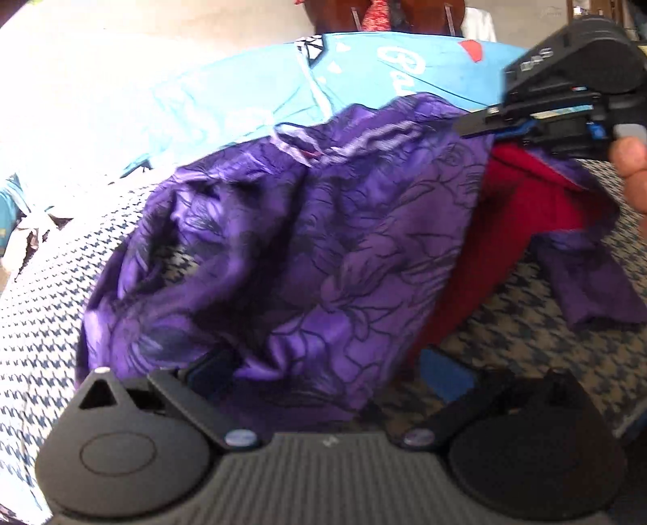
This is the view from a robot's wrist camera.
- From the camera's point of view, which is nearer: the surface at [305, 179] or the surface at [352, 45]?
- the surface at [305, 179]
- The surface at [169, 162] and the surface at [127, 462]: which is further from the camera?
- the surface at [169, 162]
- What's the camera depth reading for the surface at [83, 192] in centimeters?
- 43.5 cm
- Which of the surface at [376, 91] or the surface at [273, 292] is the shorter distance from the camera?
- the surface at [273, 292]
